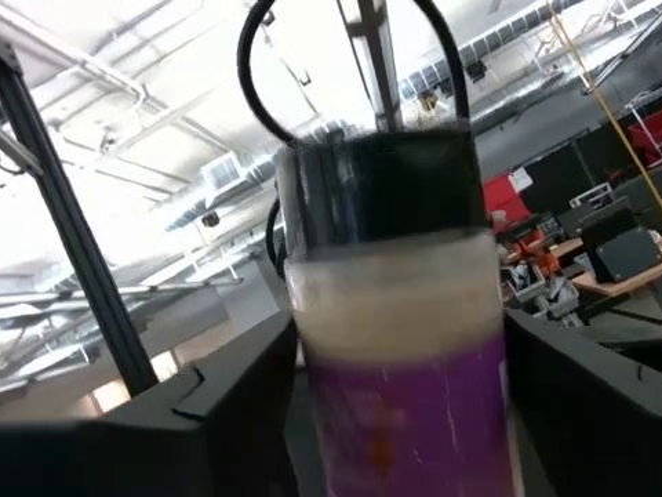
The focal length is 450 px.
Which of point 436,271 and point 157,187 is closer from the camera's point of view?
point 436,271

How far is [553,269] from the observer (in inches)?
81.52

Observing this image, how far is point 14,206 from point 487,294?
3918 mm

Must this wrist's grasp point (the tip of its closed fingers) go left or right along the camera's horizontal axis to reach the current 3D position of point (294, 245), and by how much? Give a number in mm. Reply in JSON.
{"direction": "left", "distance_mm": 24}

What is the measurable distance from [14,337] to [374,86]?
4.338 metres

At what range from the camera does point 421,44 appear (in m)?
3.826

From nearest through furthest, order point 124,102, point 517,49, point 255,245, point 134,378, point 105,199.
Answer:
point 134,378 < point 124,102 < point 105,199 < point 517,49 < point 255,245

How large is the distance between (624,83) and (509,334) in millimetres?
5834

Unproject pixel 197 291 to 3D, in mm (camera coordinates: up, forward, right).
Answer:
(-500, 5185, -1516)

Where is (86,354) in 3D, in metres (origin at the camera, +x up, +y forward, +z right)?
(-1.099, 4.731, -2.538)

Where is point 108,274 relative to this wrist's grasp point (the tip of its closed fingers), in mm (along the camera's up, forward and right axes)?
(-20, 593, -358)

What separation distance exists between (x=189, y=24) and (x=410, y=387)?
10.165 feet

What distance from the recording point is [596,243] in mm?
1992

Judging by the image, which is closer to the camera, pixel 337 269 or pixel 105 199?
pixel 337 269

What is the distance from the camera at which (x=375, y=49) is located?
2216 mm

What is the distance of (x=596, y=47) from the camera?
178.39 inches

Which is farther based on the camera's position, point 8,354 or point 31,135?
point 8,354

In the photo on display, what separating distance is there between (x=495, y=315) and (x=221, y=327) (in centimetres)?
524.4

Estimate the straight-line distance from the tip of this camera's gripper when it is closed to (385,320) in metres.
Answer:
0.029

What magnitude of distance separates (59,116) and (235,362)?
351.0 cm

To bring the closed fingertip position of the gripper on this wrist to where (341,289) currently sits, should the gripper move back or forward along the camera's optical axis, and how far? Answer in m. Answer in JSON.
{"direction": "back", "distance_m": 0.025}

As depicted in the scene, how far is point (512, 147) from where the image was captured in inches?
188.81

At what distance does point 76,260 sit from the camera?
68.9cm

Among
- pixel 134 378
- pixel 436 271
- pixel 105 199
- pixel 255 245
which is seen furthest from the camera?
pixel 255 245

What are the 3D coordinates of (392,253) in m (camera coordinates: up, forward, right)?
(-0.001, 0.080, 0.011)

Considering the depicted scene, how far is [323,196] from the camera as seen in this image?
8.4cm

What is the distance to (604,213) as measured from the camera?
1979 millimetres
